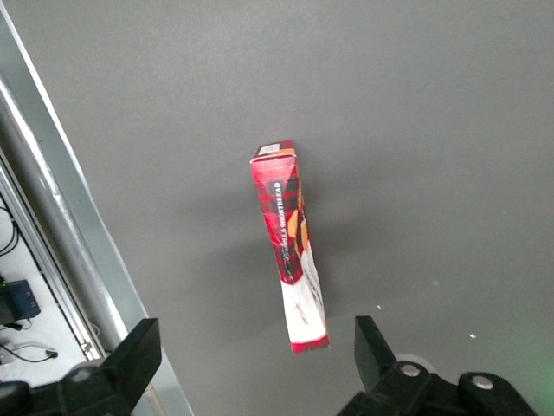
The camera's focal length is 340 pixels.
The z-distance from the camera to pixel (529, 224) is 43 cm.
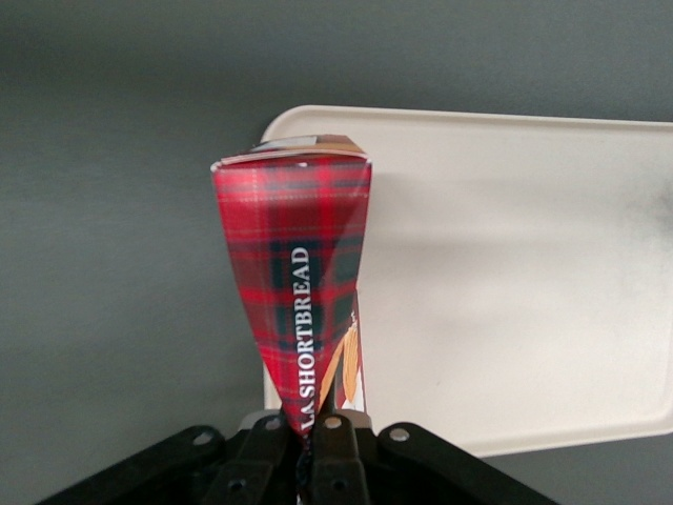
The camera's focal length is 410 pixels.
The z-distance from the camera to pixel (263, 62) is 27 cm.
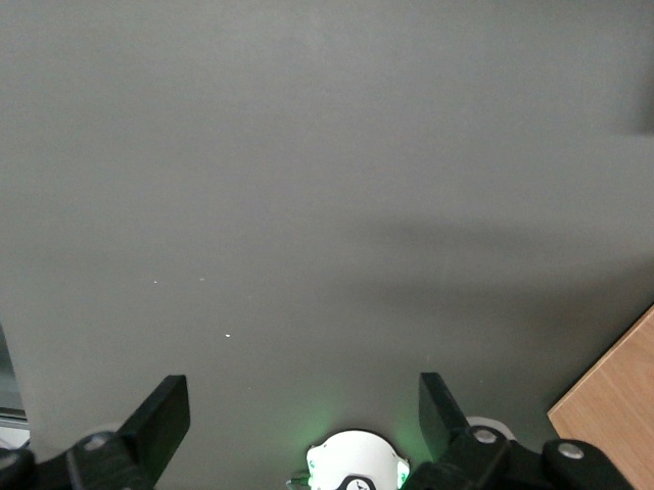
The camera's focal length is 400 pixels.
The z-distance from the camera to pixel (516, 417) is 67 cm.
